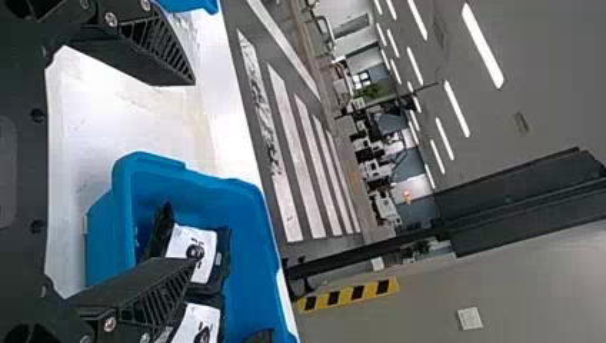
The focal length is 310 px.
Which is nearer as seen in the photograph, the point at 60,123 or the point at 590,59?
the point at 60,123

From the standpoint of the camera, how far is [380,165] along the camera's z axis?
9.40 meters

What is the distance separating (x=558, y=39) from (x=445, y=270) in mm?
2333

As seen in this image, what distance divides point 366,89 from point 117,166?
25.571 feet

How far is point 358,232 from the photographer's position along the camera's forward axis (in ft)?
20.13

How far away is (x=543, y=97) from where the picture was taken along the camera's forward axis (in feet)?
10.67

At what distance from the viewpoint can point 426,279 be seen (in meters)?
2.15

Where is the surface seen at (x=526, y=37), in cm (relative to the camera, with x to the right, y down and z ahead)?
(224.7, -136.0, 316.0)

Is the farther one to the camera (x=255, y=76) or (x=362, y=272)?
(x=362, y=272)

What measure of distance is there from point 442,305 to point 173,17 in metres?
2.26

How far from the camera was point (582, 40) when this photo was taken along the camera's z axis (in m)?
2.46

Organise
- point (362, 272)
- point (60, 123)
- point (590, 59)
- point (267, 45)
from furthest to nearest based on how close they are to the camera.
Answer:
point (362, 272) > point (267, 45) > point (590, 59) > point (60, 123)

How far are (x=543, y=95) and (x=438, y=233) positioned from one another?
2.79 metres

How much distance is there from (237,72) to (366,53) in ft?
17.89

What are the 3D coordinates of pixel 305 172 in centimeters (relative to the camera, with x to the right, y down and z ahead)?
(-3.4, 2.6, 381.0)

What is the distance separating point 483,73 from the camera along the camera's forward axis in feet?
14.71

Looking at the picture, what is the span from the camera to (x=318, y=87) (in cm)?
725.5

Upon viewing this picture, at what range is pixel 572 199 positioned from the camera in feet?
4.47

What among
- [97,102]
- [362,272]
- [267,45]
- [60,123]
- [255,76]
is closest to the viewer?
[60,123]

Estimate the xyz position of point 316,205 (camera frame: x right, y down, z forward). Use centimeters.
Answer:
(10.7, 43.1, 382.4)

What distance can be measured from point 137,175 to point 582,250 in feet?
8.22

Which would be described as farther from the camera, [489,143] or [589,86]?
[489,143]

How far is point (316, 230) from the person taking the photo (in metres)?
3.52
